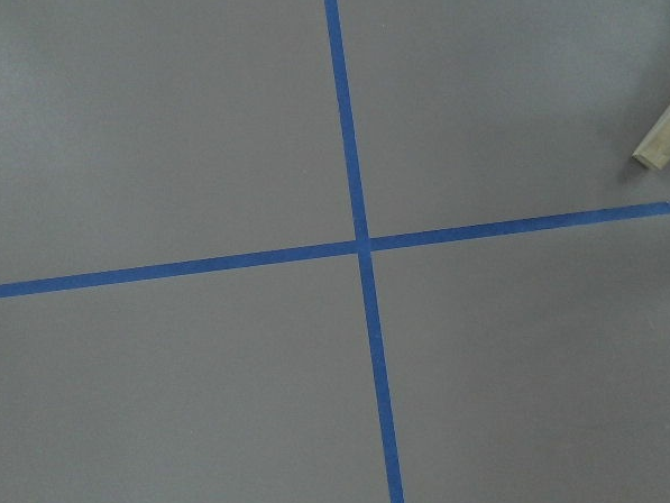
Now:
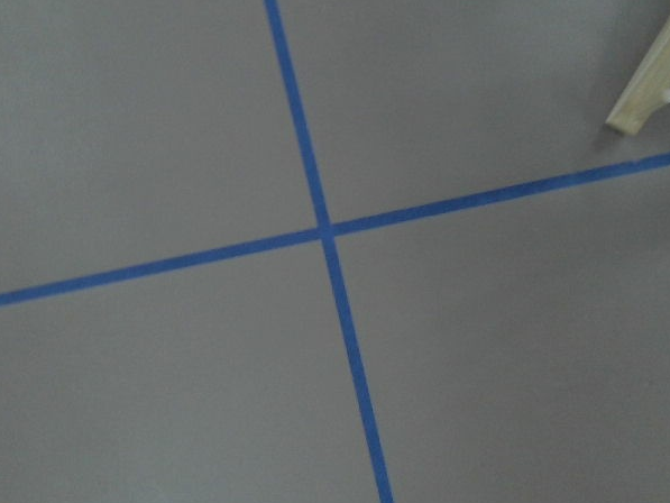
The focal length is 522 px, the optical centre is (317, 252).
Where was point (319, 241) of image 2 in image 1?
[355, 255]
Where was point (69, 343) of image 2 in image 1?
[90, 336]
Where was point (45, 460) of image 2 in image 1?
[51, 459]
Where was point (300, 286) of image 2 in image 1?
[333, 298]
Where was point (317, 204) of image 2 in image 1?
[356, 218]
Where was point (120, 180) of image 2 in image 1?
[161, 176]
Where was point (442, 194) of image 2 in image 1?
[481, 219]
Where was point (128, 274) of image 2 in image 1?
[159, 271]
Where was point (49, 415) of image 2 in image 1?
[61, 411]
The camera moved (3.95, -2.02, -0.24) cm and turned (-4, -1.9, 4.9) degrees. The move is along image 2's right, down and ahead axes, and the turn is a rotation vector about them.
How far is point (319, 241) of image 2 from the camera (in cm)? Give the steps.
Same point in image 1: (355, 255)
Lens distortion: small
With the camera's turn undone = (355, 255) rotated by (4, 1.9, -4.9) degrees = (371, 214)
Parallax in x = 371 − 319 = 52 px
Pixels from centre = 371 − 317 = 54 px
Depth = (focal length × move right − pixels from centre × move ahead) / parallax = (522 × 3.95 − 54 × (-0.24)) / 52 = (2061.9 − (-12.96)) / 52 = 2074.86 / 52 = 39.9 cm
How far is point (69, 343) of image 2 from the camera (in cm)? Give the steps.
Same point in image 1: (90, 336)
Lens distortion: small
With the camera's turn undone = (90, 336) rotated by (4, 1.9, -4.9) degrees = (119, 316)
Parallax in x = 119 − 69 = 50 px
Pixels from centre = 119 − 317 = -198 px
Depth = (focal length × move right − pixels from centre × move ahead) / parallax = (522 × 3.95 − (-198) × (-0.24)) / 50 = (2061.9 − 47.52) / 50 = 2014.38 / 50 = 40.3 cm
